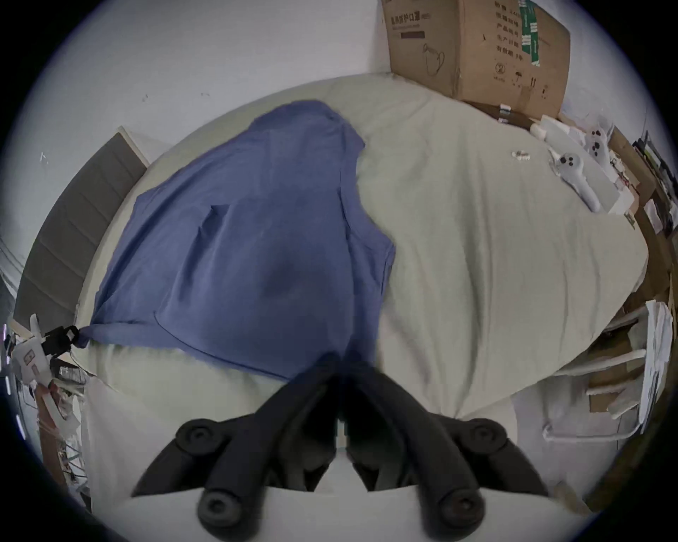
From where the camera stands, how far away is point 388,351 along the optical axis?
12.7 cm

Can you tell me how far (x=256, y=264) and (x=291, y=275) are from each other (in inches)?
1.64

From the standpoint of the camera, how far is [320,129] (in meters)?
0.282

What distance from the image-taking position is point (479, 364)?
0.108m

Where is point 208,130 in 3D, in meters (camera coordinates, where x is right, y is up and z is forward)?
(-0.539, 0.586, 0.579)

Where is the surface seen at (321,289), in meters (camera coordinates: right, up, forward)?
(-0.014, -0.014, 0.160)

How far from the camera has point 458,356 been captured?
11.5 cm

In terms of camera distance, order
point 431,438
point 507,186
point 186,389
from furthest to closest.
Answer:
point 507,186 → point 186,389 → point 431,438

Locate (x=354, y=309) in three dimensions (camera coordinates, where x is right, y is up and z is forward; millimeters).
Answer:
(11, -28, 146)

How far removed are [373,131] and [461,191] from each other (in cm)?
18.4

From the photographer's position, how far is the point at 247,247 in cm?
19.5

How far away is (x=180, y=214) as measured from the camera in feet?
0.861

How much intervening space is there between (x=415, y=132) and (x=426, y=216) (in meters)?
0.195

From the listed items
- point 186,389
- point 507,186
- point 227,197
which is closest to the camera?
point 186,389

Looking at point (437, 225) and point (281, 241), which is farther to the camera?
point (281, 241)

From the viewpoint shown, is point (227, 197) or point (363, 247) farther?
point (227, 197)

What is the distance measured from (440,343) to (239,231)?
0.221m

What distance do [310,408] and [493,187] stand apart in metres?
0.273

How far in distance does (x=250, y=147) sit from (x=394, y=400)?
0.417 m

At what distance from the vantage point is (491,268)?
138 millimetres

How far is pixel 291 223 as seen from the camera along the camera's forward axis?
197mm

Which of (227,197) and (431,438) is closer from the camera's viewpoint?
(431,438)

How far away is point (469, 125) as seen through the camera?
10.38 inches
